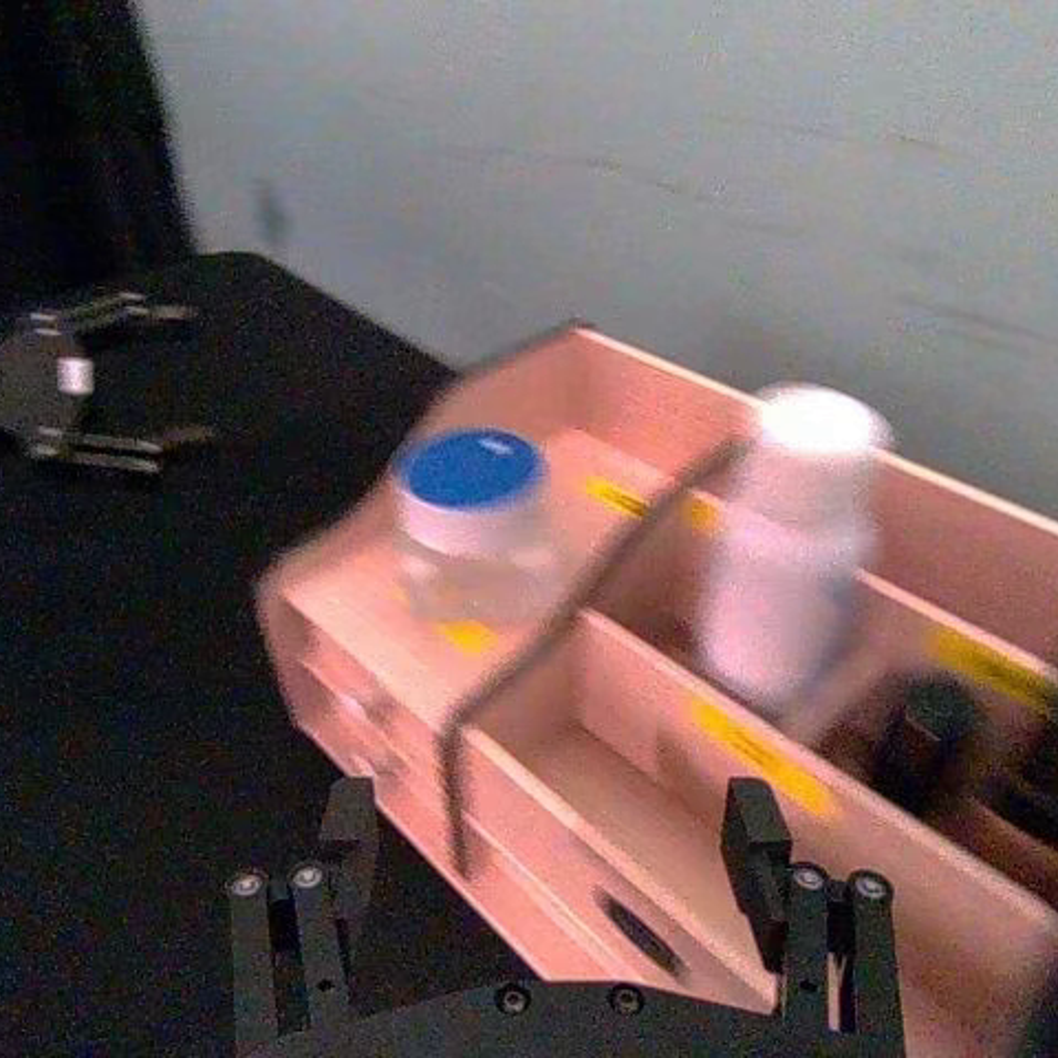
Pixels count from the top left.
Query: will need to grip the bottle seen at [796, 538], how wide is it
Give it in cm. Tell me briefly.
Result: The bottle seen at [796, 538] is approximately 3.9 centimeters in width.
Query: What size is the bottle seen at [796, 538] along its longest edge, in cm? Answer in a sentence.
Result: Taking its longest dimension, the bottle seen at [796, 538] measures about 10.1 centimeters.
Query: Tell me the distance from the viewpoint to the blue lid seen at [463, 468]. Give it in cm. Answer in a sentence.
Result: The distance from the camera to the blue lid seen at [463, 468] is 31.1 centimeters.
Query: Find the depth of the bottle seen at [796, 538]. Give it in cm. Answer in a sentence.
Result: Measured from the camera, the bottle seen at [796, 538] is 24.0 centimeters away.
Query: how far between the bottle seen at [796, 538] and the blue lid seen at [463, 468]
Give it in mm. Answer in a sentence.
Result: The estimated distance from the blue lid seen at [463, 468] to the bottle seen at [796, 538] is 122 millimeters.
